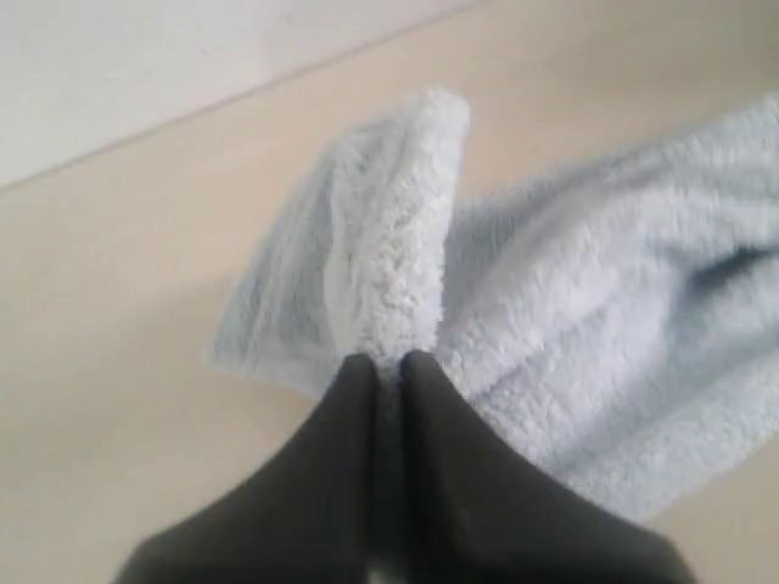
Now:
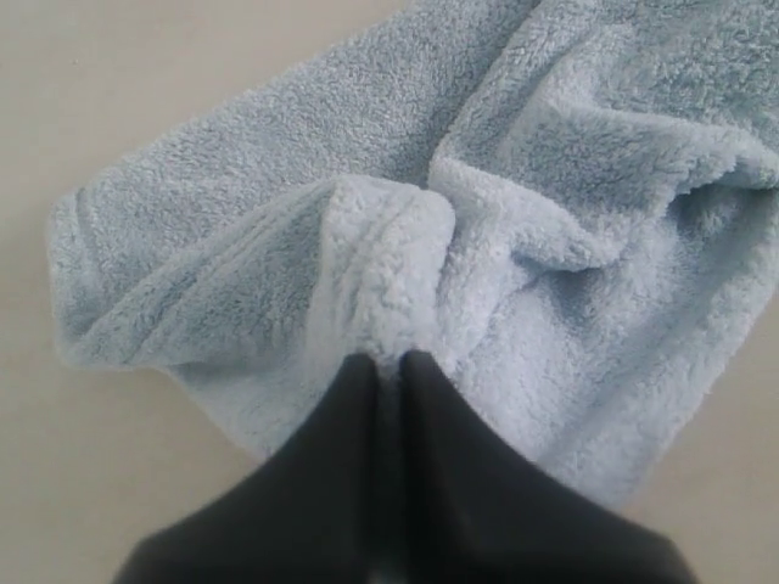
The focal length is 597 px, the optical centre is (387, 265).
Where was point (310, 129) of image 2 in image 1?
hidden
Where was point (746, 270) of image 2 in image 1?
out of view
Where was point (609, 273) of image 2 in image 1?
hidden
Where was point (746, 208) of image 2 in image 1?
out of view
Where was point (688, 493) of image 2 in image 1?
out of view
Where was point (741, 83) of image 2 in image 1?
out of view
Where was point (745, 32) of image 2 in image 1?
out of view
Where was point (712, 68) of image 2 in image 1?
out of view
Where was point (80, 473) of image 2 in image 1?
out of view
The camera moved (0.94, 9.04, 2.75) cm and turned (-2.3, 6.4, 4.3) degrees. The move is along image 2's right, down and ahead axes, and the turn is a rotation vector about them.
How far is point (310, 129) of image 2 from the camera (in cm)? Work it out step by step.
Same point in image 1: hidden, so can't triangulate
Estimated depth ≈ 26.4 cm
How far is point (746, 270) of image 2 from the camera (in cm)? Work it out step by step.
Same point in image 1: out of view, so can't triangulate
Estimated depth ≈ 20.8 cm
